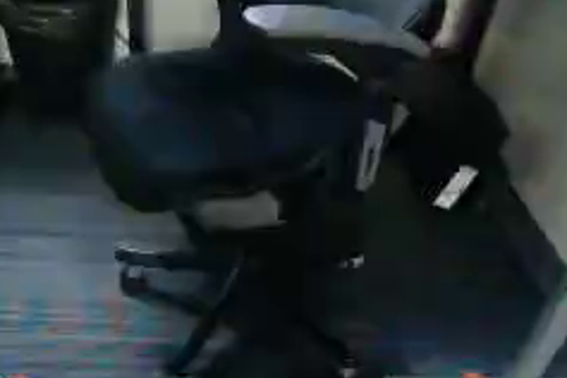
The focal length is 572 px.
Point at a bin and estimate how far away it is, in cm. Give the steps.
Location: (60, 25)
Endpoints: (8, 48), (111, 48)
Apparent size = 111 - 8 = 103 px
Actual size ≈ 32.7 cm
Distance from the camera = focal length · actual size / apparent size = 572 · 32.7 / 103 = 181.6 cm
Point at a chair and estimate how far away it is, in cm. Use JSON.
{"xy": [248, 120], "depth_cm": 99.1}
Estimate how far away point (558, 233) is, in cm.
150.2
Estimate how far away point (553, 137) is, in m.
1.55
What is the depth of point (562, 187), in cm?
149.2
